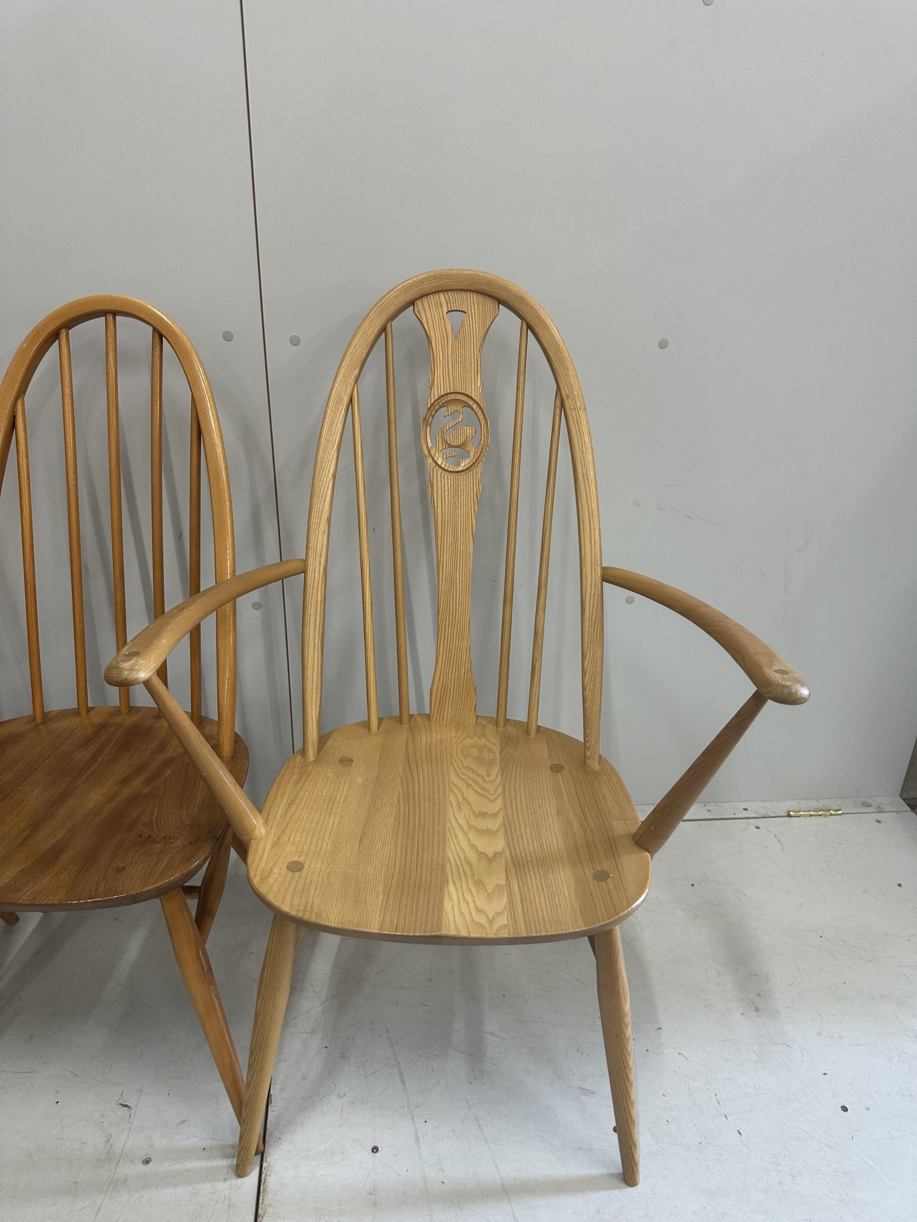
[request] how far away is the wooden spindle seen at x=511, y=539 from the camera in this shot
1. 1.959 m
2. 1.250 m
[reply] 2.
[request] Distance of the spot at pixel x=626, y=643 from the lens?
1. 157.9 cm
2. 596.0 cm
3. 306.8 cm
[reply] 1.
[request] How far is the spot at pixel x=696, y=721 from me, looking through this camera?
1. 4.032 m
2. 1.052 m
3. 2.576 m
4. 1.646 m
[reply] 4.
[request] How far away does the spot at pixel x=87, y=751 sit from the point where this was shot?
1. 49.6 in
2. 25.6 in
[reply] 1.
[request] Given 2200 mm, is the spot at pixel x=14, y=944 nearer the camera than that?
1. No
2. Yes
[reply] 2.
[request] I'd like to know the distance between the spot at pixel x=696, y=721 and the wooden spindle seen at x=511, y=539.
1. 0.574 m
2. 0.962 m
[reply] 1.
